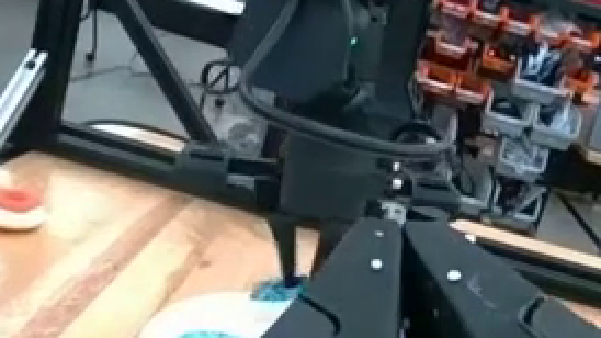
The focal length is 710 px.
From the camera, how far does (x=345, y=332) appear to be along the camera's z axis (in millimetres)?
66

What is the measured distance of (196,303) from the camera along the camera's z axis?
511 mm

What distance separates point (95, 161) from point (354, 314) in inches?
29.43

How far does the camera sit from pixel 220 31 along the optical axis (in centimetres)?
324.4

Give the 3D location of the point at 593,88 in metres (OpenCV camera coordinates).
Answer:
(0.965, -0.264, 2.277)

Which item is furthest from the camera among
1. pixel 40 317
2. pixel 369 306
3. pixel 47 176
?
pixel 47 176

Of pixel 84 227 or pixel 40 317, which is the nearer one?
pixel 40 317

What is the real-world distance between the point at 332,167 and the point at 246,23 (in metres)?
0.088

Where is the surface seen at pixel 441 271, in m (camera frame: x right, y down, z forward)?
(0.016, 0.011, 0.080)

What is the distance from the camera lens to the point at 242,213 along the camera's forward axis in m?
0.755

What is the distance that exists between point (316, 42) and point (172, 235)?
35.7 centimetres

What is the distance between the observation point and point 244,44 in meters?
0.358

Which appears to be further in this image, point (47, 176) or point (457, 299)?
point (47, 176)

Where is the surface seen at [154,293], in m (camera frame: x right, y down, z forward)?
(-0.110, 0.093, 0.551)

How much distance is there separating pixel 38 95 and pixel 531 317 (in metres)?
0.757

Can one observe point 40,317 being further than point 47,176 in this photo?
No

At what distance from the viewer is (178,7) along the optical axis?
3.284 meters

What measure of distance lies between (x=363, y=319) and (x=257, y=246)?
2.030 feet

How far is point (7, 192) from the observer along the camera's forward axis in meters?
0.629

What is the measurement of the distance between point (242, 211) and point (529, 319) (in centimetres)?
69.2

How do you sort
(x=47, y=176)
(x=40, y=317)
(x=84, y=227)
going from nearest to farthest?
(x=40, y=317) < (x=84, y=227) < (x=47, y=176)

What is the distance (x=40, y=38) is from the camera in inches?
29.49

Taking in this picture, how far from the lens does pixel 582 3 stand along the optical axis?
2.151 m
